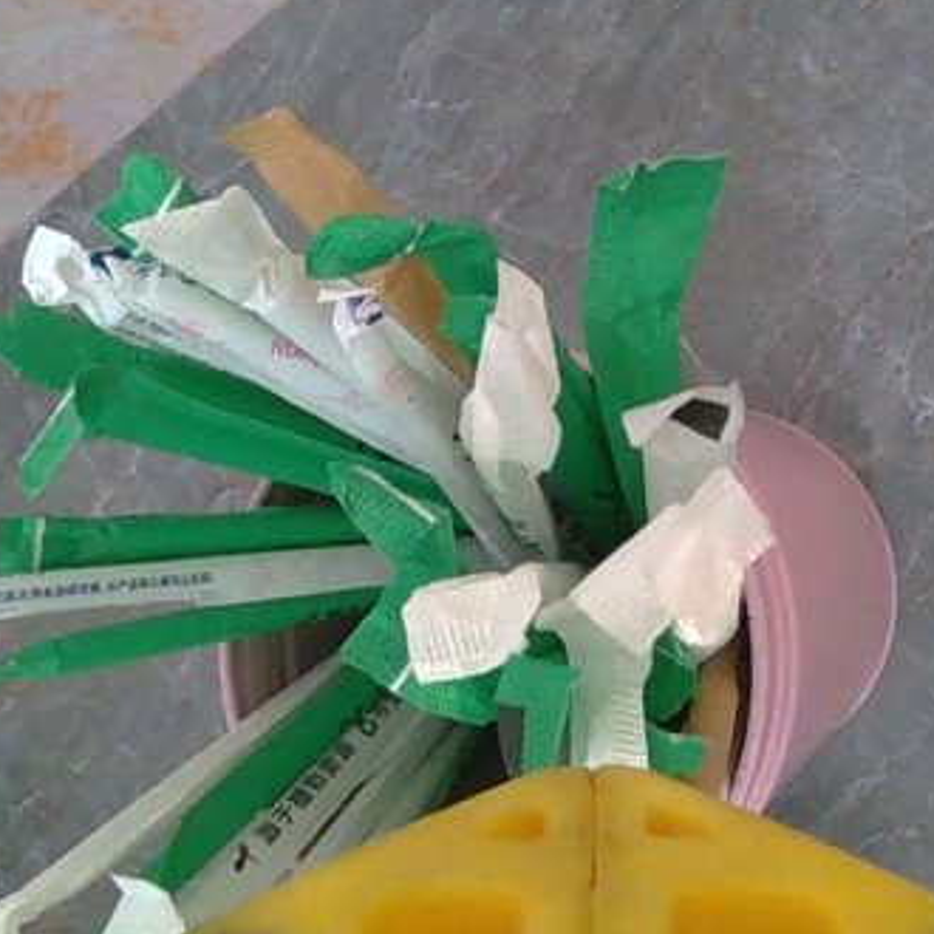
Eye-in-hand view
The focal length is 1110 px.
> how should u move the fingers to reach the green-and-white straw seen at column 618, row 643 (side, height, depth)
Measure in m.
right by 0.001 m, up by 0.003 m, forward by 0.020 m
